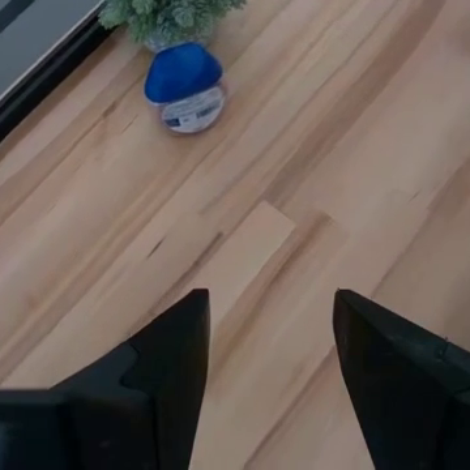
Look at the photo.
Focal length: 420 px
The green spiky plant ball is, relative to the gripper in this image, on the left.
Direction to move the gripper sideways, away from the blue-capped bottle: right.
